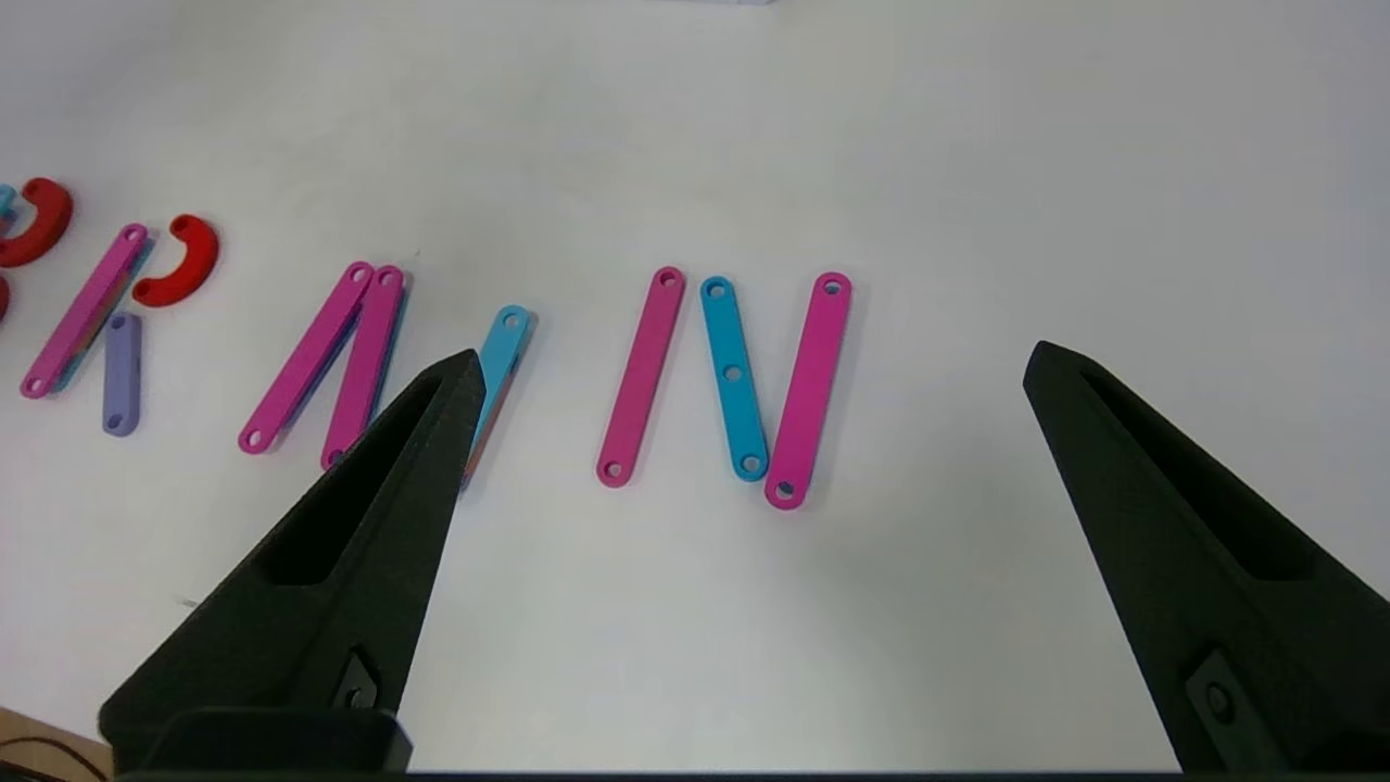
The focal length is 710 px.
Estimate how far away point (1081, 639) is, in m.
0.300
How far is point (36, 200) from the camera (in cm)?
50.2
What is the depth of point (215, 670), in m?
0.068
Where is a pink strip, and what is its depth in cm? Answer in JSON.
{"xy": [620, 449], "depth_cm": 36.2}
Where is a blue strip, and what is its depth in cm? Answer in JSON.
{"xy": [717, 291], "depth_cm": 39.2}
